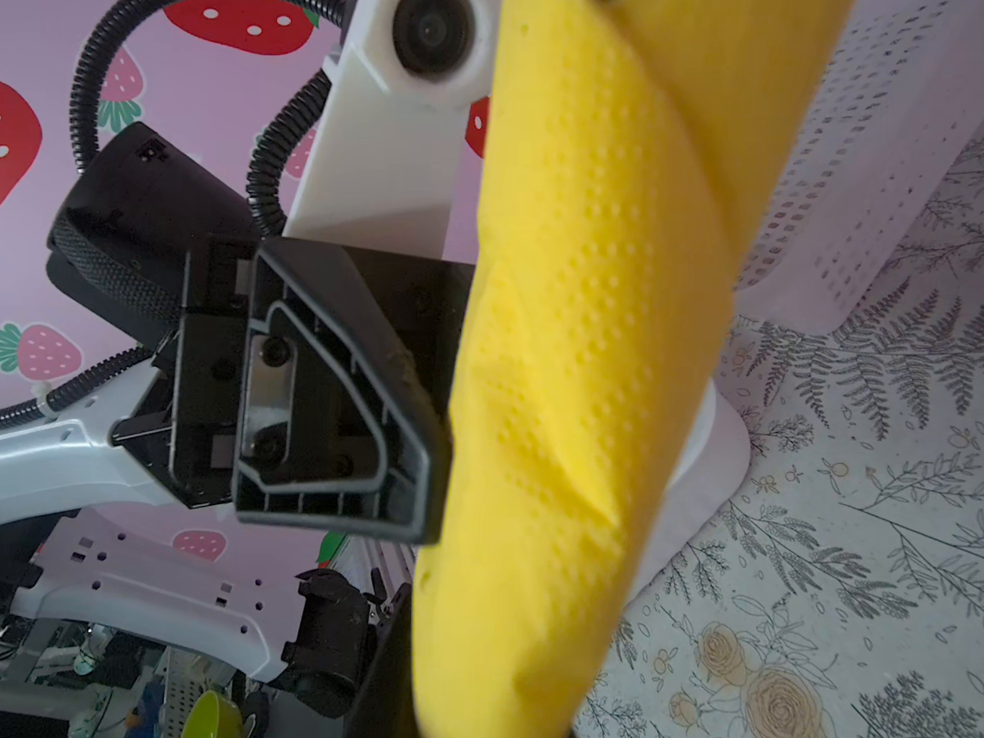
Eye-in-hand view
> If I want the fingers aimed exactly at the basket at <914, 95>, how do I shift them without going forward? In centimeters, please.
right 23.5 cm, then up 6.4 cm
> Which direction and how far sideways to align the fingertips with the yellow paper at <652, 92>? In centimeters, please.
right 1.9 cm
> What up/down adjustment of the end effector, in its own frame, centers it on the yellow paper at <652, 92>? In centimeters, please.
up 8.3 cm
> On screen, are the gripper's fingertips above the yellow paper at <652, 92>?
no
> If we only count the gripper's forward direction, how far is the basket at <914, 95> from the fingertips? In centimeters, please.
roughly 22.4 cm
